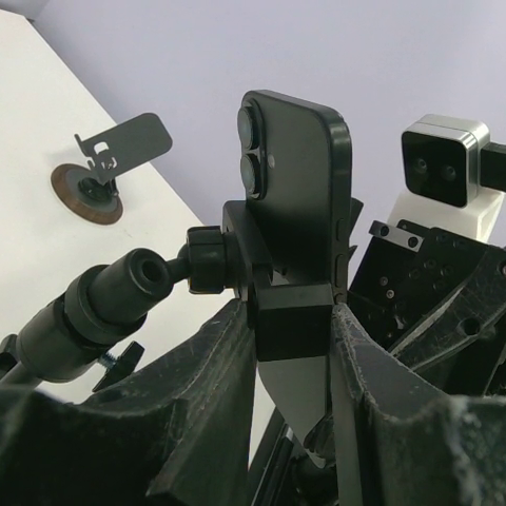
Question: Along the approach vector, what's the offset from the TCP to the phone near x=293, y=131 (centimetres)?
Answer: Roughly 2.6 centimetres.

